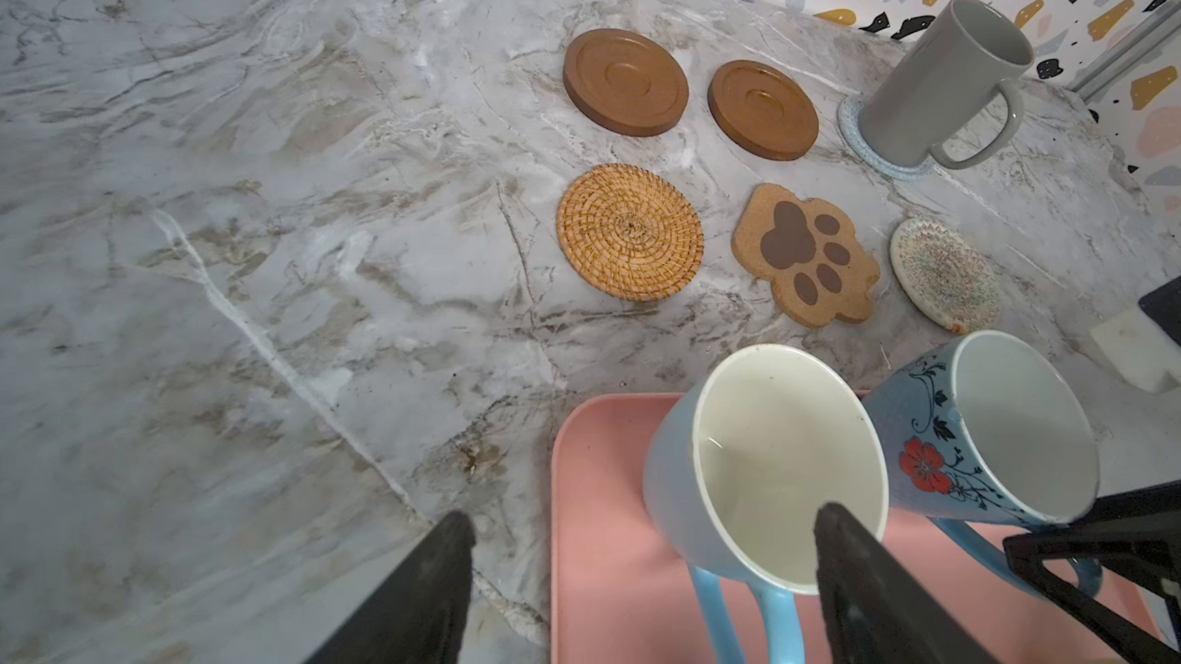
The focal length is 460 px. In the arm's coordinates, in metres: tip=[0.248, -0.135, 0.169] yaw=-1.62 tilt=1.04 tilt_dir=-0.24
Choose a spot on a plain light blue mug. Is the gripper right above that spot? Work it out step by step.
Plain light blue mug: at (669, 483)
Going straight down, the gripper lands at: (548, 551)
Gap right in the picture ≈ 0.038 m
Gap up in the picture ≈ 0.021 m
Picture right, in the arm's axes = (cos(yaw), sin(yaw)) = (cos(-1.62), sin(-1.62)) = (-0.049, -0.999)
Picture up, in the arm's axes = (-sin(yaw), cos(yaw)) = (0.999, -0.049)
Move = gap right × picture right + gap up × picture up = 0.038 × (-0.049, -0.999) + 0.021 × (0.999, -0.049) = (0.019, -0.039) m
Goal = tip + move = (0.248, -0.135) + (0.019, -0.039) = (0.267, -0.174) m
Distance to move = √(0.019² + (-0.039)²) = 0.043 m
Lined up (within 0.02 m)? 0.043 ≥ 0.02, so no
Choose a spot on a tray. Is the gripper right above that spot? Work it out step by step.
Tray: at (605, 555)
Going straight down, the gripper lands at: (548, 551)
Gap right in the picture ≈ 0.030 m
Gap up in the picture ≈ -0.001 m
Picture right, in the arm's axes = (cos(yaw), sin(yaw)) = (cos(-1.62), sin(-1.62)) = (-0.049, -0.999)
Picture up, in the arm's axes = (-sin(yaw), cos(yaw)) = (0.999, -0.049)
Move = gap right × picture right + gap up × picture up = 0.030 × (-0.049, -0.999) + (-0.001) × (0.999, -0.049) = (-0.002, -0.030) m
Goal = tip + move = (0.248, -0.135) + (-0.002, -0.030) = (0.246, -0.165) m
Distance to move = √((-0.002)² + (-0.030)²) = 0.030 m
Lined up (within 0.02 m)? 0.030 ≥ 0.02, so no
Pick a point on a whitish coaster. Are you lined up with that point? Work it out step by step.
Whitish coaster: at (942, 273)
Going straight down, the gripper lands at: (548, 551)
Gap right in the picture ≈ 0.316 m
Gap up in the picture ≈ 0.194 m
Picture right, in the arm's axes = (cos(yaw), sin(yaw)) = (cos(-1.62), sin(-1.62)) = (-0.049, -0.999)
Picture up, in the arm's axes = (-sin(yaw), cos(yaw)) = (0.999, -0.049)
Move = gap right × picture right + gap up × picture up = 0.316 × (-0.049, -0.999) + 0.194 × (0.999, -0.049) = (0.178, -0.325) m
Goal = tip + move = (0.248, -0.135) + (0.178, -0.325) = (0.426, -0.460) m
Distance to move = √(0.178² + (-0.325)²) = 0.371 m
Lined up (within 0.02 m)? 0.371 ≥ 0.02, so no
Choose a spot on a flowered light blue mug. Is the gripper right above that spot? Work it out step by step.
Flowered light blue mug: at (931, 461)
Going straight down, the gripper lands at: (548, 551)
Gap right in the picture ≈ 0.152 m
Gap up in the picture ≈ 0.030 m
Picture right, in the arm's axes = (cos(yaw), sin(yaw)) = (cos(-1.62), sin(-1.62)) = (-0.049, -0.999)
Picture up, in the arm's axes = (-sin(yaw), cos(yaw)) = (0.999, -0.049)
Move = gap right × picture right + gap up × picture up = 0.152 × (-0.049, -0.999) + 0.030 × (0.999, -0.049) = (0.023, -0.153) m
Goal = tip + move = (0.248, -0.135) + (0.023, -0.153) = (0.271, -0.288) m
Distance to move = √(0.023² + (-0.153)²) = 0.155 m
Lined up (within 0.02 m)? 0.155 ≥ 0.02, so no
